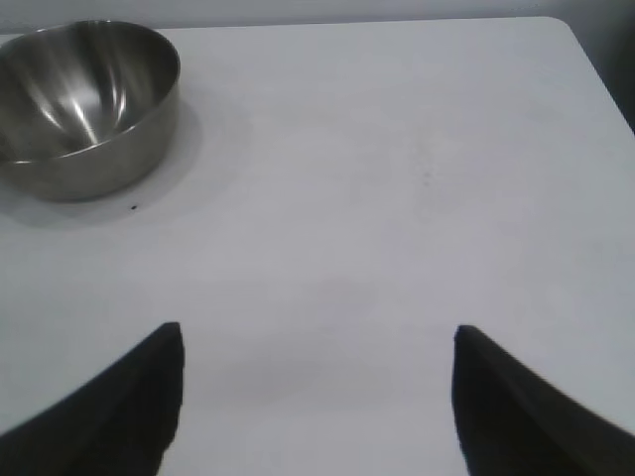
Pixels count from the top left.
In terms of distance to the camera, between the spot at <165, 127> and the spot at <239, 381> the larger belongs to the spot at <165, 127>.
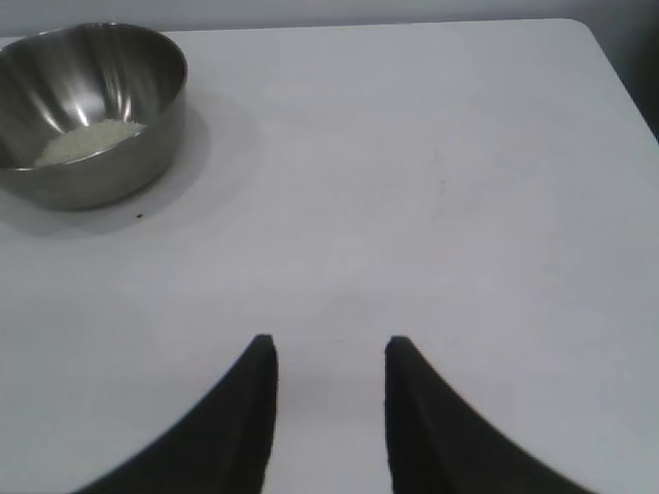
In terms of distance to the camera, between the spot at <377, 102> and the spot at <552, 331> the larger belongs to the spot at <377, 102>.
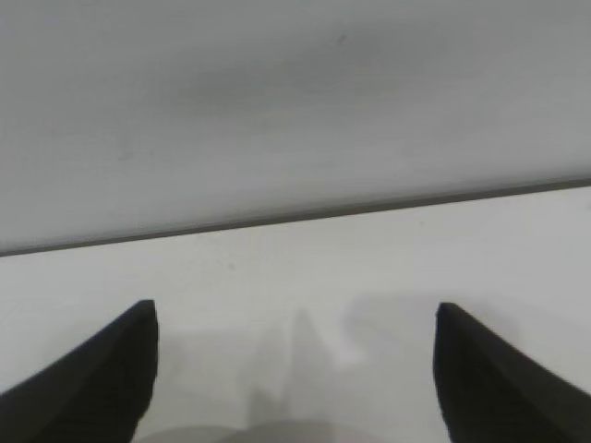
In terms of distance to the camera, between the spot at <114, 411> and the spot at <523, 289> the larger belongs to the spot at <523, 289>.
